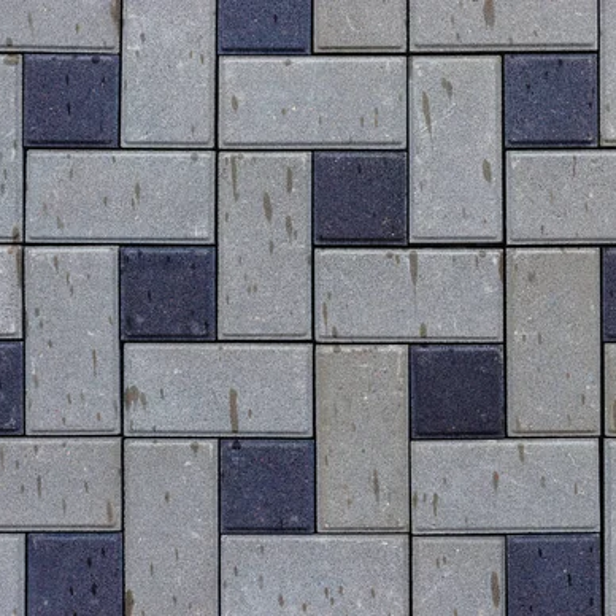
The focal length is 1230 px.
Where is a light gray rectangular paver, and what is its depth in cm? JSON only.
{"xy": [600, 197], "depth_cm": 130.5}
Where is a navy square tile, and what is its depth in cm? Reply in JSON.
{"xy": [70, 100], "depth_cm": 130.7}
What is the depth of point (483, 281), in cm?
130.5
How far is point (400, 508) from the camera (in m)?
1.30
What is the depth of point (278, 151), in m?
1.31
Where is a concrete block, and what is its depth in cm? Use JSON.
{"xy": [121, 197], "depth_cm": 130.5}
